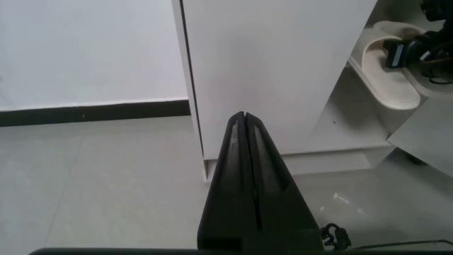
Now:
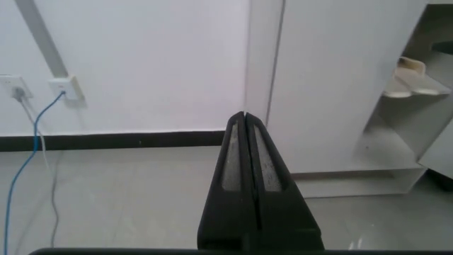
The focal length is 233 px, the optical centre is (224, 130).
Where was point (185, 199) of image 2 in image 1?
[130, 181]
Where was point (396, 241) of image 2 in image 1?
[354, 222]
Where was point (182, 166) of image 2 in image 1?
[130, 142]
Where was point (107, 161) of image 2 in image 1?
[46, 139]
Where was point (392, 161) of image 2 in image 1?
[359, 139]
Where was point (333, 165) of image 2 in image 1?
[288, 147]
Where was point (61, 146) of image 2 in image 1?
out of view
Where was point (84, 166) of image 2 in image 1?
[19, 146]
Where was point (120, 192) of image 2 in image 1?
[59, 175]
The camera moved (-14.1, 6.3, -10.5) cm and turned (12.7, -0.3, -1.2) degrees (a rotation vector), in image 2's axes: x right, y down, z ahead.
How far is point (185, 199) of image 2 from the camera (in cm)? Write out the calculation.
In image 1: (130, 181)
Lens distortion: small
Corrected for the turn = (130, 181) rotated by (-12.7, 0.3, 1.2) degrees = (123, 236)
Disparity in x = 123 − 185 = -62 px
Pixels from centre = 123 − 224 = -101 px
Depth = (focal length × move right − pixels from centre × move ahead) ÷ disparity = (233 × (-14.1) − (-101) × (-10.5)) ÷ (-62) = (-3285.3 − 1060.5) ÷ (-62) = -4345.8 ÷ (-62) = 70.1 cm
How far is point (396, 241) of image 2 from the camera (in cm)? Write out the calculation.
In image 1: (354, 222)
Lens distortion: small
Corrected for the turn = (354, 222) rotated by (-12.7, 0.3, 1.2) degrees = (369, 292)
Disparity in y = 292 − 241 = 51 px
Pixels from centre = 292 − 130 = 162 px
Depth = (focal length × move down − pixels from centre × move ahead) ÷ disparity = (233 × 6.3 − 162 × (-10.5)) ÷ 51 = (1467.9 − (-1701)) ÷ 51 = 3168.9 ÷ 51 = 62.1 cm
